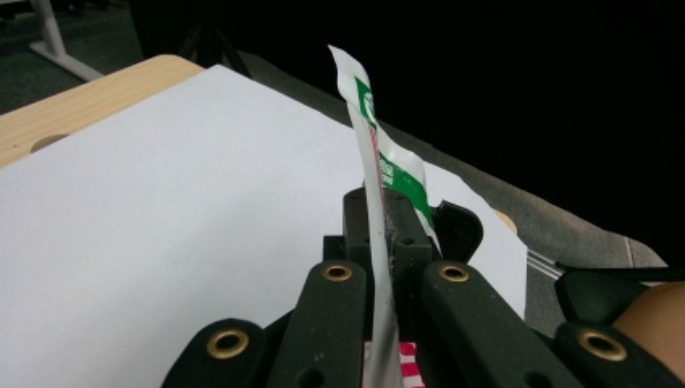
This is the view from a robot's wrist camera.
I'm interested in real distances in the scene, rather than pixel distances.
line length the spot at pixel (x=104, y=335) to the spot at pixel (x=369, y=248) - 26.1cm
the spot at pixel (x=104, y=335) depth value - 25.2cm
camera-to-spot at pixel (x=572, y=312) distance - 36.9cm
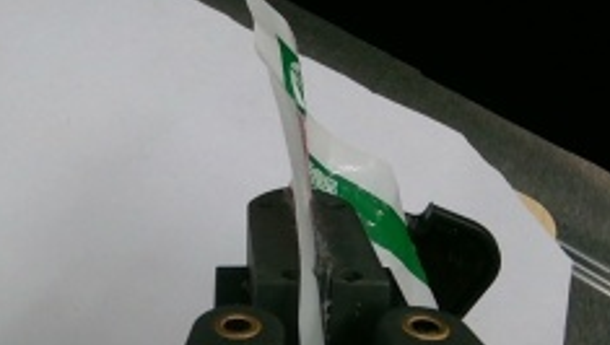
line length the spot at pixel (x=305, y=325) to the spot at pixel (x=478, y=136) - 156.0cm
the spot at pixel (x=603, y=307) depth value - 130.6cm
camera-to-spot at pixel (x=442, y=294) distance - 19.2cm
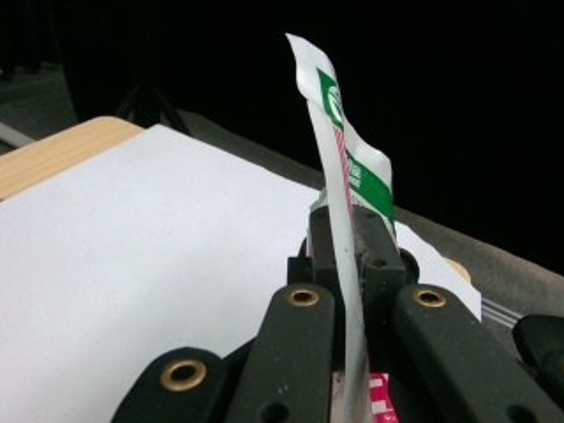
line length the spot at pixel (x=288, y=233) to the spot at pixel (x=286, y=238) - 1.0cm
the spot at pixel (x=89, y=200) depth value - 43.6cm
camera-to-spot at pixel (x=288, y=233) distance - 45.4cm
